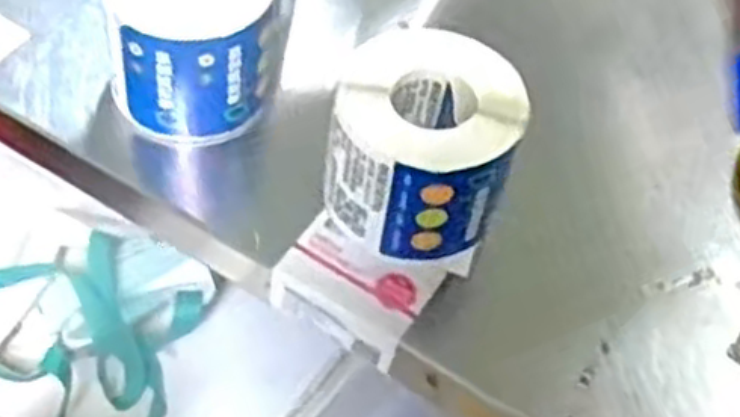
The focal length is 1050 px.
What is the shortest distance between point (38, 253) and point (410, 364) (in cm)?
64.9

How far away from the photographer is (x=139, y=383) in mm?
1088

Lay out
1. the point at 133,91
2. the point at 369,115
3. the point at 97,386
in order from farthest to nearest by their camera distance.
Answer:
the point at 97,386 > the point at 133,91 > the point at 369,115

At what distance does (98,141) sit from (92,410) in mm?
641

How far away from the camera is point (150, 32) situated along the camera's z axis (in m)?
0.425

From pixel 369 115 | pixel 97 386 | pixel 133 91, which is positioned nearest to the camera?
pixel 369 115

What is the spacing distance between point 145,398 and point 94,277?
0.545 ft

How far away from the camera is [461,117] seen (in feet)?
1.364

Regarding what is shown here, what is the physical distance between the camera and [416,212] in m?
0.408

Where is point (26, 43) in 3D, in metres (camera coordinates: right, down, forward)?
(-0.167, -0.081, 0.497)

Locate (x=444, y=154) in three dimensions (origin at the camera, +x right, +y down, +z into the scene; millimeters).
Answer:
(28, -20, 399)

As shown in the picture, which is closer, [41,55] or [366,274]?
[366,274]

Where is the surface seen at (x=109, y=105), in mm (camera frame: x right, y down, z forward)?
(-123, -49, 486)

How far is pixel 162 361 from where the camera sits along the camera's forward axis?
1.141m

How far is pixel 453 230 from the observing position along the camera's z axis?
42.8 centimetres

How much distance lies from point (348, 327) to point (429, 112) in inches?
3.75

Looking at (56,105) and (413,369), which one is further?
(56,105)

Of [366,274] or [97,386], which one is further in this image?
[97,386]

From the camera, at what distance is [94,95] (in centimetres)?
48.5

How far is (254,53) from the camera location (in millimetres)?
449

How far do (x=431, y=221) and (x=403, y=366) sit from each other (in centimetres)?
6.3

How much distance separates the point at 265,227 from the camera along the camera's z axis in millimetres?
535

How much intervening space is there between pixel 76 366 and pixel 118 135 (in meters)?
0.631
